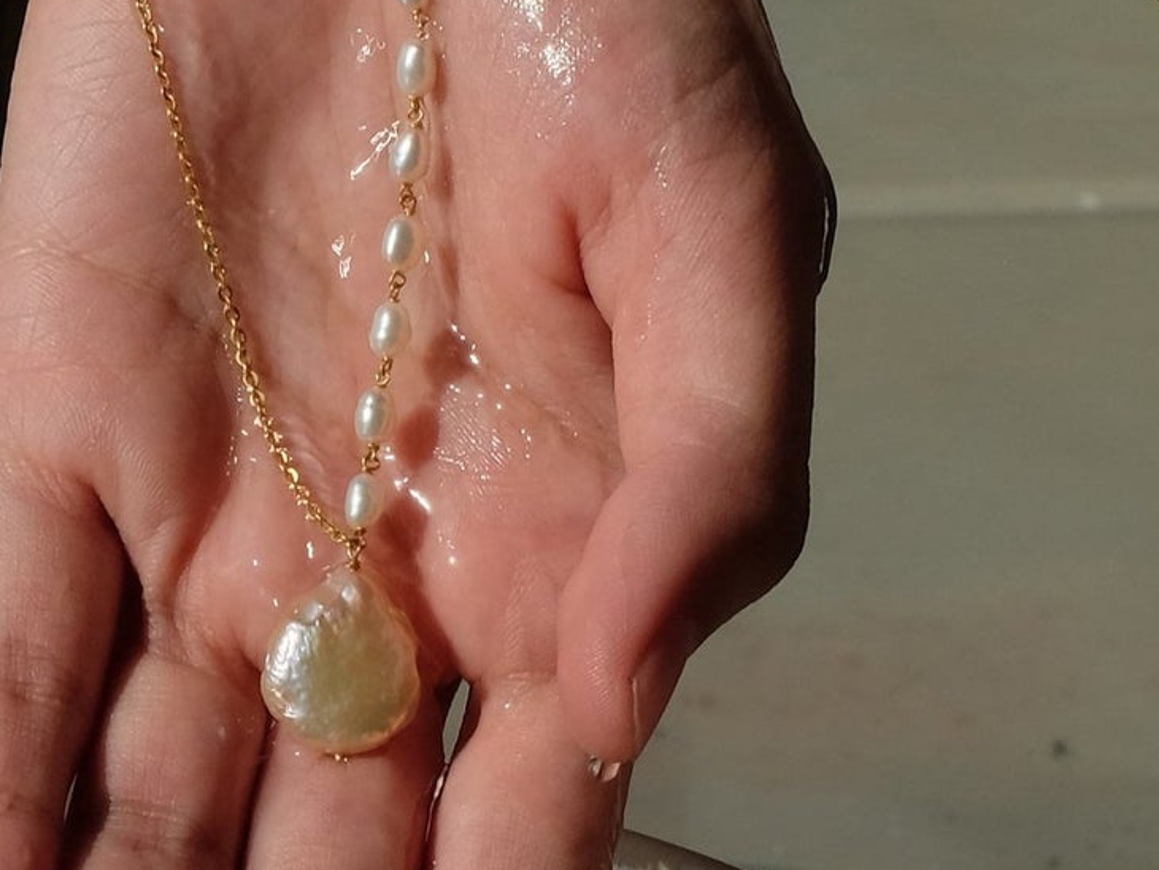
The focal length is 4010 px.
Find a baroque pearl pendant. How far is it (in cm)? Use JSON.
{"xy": [343, 667], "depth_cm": 43.9}
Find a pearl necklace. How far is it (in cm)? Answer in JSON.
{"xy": [348, 613], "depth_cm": 44.4}
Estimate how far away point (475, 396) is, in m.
0.46
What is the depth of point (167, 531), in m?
0.46
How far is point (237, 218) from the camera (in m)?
0.48
